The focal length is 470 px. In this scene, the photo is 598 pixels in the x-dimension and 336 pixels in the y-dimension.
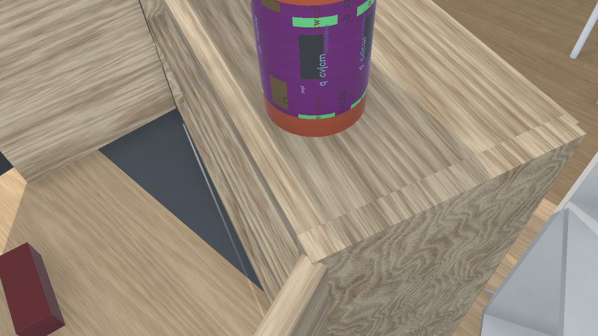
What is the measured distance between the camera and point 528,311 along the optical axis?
0.491 metres

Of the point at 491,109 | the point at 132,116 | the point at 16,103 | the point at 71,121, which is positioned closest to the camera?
the point at 491,109

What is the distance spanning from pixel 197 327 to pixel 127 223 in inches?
7.26

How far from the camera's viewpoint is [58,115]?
636 millimetres

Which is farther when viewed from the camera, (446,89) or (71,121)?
(71,121)

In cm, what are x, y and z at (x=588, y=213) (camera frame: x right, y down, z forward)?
(21.1, 3.3, 33.9)

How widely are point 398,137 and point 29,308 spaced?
1.568 feet

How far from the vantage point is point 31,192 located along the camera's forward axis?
0.673m

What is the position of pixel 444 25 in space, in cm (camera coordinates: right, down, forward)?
(10.2, -10.0, 32.7)

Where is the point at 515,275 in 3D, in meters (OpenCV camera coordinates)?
(0.208, 0.104, 0.448)

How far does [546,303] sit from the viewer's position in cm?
46.5

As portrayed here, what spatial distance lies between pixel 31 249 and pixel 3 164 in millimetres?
563

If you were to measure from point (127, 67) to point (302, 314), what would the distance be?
55.2 cm

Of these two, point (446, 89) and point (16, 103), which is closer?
point (446, 89)

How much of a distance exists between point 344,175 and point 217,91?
0.102 metres

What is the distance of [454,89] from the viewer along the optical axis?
0.941 ft

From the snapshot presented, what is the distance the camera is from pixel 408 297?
335 millimetres

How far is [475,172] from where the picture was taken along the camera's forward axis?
24.7 centimetres

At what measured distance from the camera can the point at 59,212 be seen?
64.9 centimetres

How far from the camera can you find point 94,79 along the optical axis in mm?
637

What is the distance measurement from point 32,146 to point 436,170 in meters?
0.589

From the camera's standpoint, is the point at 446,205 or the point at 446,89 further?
the point at 446,89

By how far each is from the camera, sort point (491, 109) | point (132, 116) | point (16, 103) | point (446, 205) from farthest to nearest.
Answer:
point (132, 116), point (16, 103), point (491, 109), point (446, 205)
